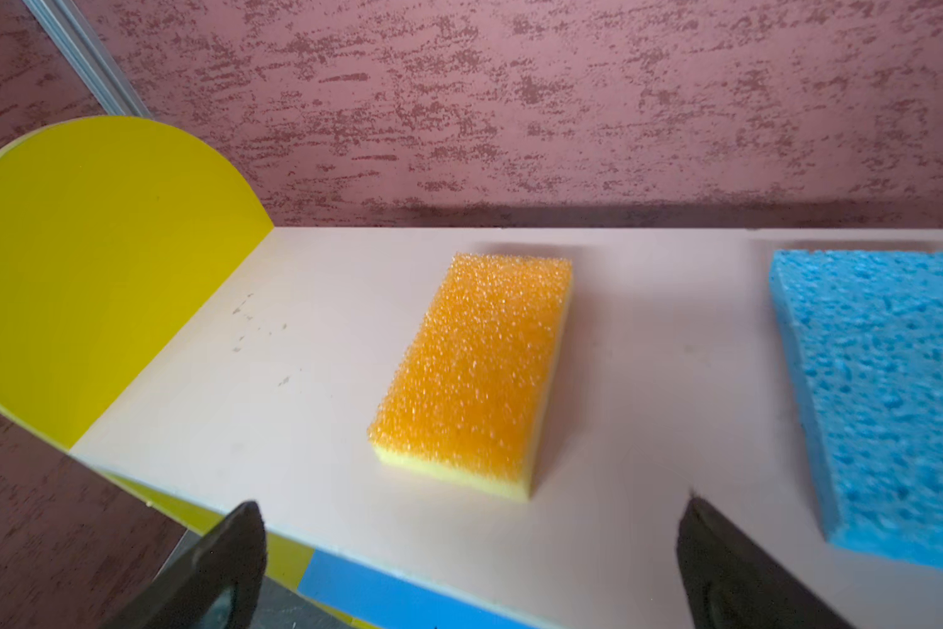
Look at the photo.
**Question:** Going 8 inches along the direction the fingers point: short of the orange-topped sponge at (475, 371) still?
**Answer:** No.

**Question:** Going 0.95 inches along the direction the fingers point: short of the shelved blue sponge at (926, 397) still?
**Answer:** Yes.

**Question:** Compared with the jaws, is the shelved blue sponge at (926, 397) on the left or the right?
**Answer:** Right.

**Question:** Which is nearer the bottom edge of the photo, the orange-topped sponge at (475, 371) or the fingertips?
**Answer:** The fingertips.

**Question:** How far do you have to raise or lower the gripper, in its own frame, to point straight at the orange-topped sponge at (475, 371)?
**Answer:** 1.1 inches down.

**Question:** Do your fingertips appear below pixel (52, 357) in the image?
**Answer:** Yes.

